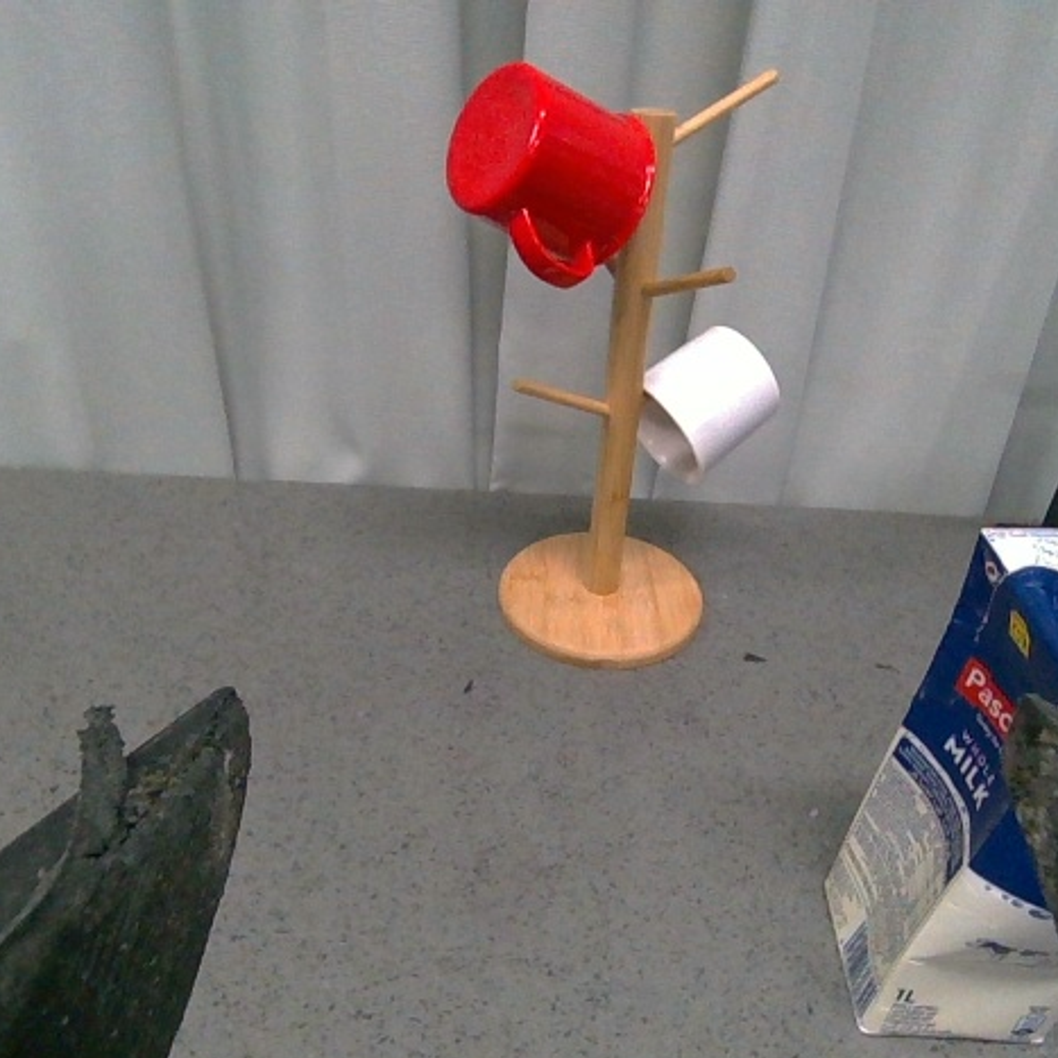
Looking at this photo, what's the depth of the red mug (metres)? Round it. Digits only.
=> 0.38
need width of the red mug
I need it in metres. Round it. Digits only.
=> 0.09
